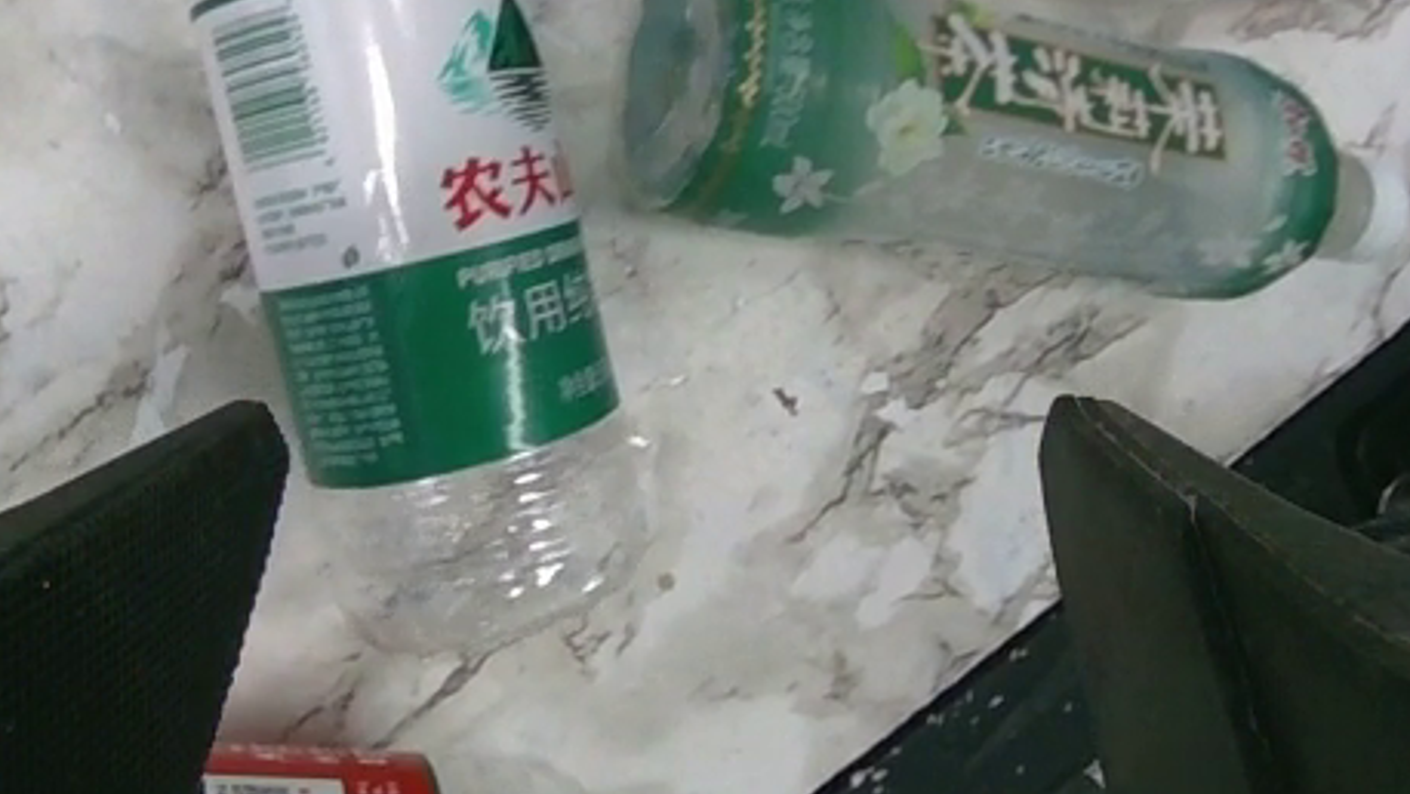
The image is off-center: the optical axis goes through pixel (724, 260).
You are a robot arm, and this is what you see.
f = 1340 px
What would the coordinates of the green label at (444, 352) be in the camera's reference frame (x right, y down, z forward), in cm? (-4.9, 1.6, 23.5)
